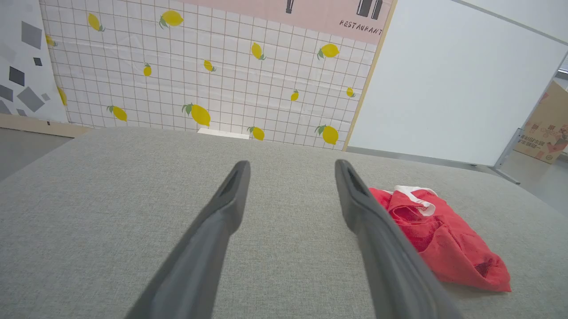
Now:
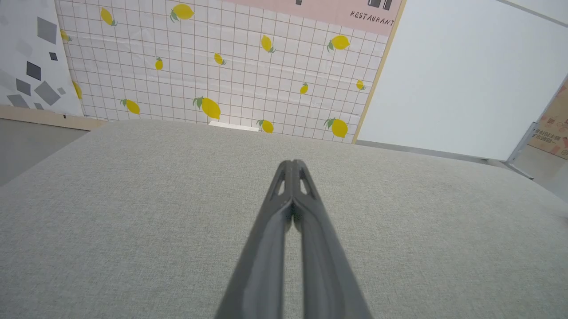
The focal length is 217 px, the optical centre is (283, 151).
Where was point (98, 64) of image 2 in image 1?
[85, 70]
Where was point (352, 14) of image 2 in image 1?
[341, 23]
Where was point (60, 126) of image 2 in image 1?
[43, 133]
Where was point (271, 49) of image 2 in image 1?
[262, 57]
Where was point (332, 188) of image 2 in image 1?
[321, 197]
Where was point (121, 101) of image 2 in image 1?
[108, 107]
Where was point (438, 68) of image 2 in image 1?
[425, 76]
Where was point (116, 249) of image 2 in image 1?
[92, 266]
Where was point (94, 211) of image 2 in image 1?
[70, 224]
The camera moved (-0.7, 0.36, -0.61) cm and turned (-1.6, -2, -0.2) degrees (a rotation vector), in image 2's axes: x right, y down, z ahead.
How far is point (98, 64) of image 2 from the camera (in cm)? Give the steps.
In image 1: (85, 70)
Lens distortion: too large to triangulate
Depth by eye: about 83.9 cm
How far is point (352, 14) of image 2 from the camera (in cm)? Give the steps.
In image 1: (341, 23)
Lens distortion: small
With the camera's turn undone = (341, 23) rotated by (1.6, 2, 0.2) degrees = (351, 14)
Disparity in x = 351 - 352 = -1 px, too small to triangulate
Depth by eye: about 78.6 cm
